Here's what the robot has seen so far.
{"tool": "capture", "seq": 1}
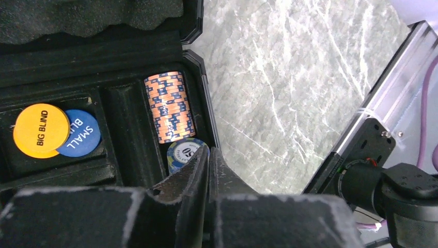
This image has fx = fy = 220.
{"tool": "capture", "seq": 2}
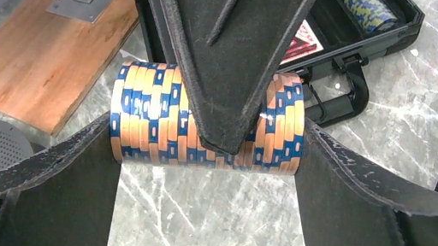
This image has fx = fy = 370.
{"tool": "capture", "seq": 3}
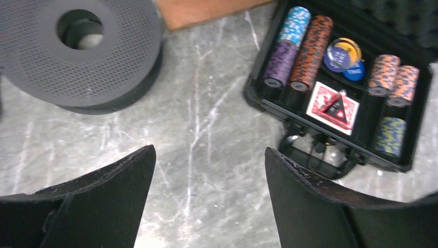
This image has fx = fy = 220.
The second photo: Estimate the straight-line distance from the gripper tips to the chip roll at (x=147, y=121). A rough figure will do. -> 3 centimeters
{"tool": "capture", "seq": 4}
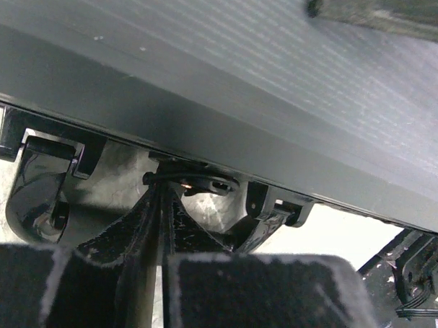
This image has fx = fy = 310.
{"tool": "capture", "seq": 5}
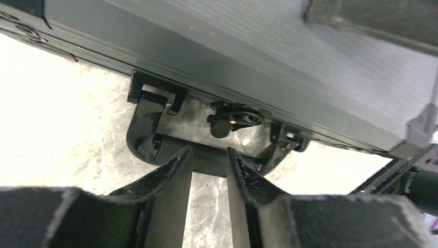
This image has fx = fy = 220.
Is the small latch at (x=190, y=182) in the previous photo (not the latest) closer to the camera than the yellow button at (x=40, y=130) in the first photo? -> yes
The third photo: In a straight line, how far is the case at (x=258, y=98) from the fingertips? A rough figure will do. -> 21 centimeters
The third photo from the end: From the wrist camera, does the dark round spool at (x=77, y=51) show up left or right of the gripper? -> left
